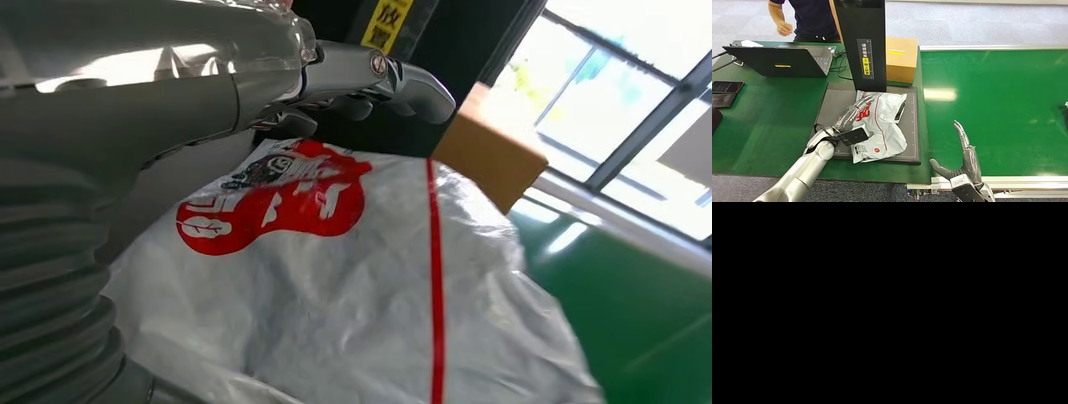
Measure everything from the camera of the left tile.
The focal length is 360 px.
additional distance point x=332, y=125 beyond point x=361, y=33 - 2 inches
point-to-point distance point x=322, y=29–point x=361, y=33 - 1 inch
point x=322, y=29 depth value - 10 inches
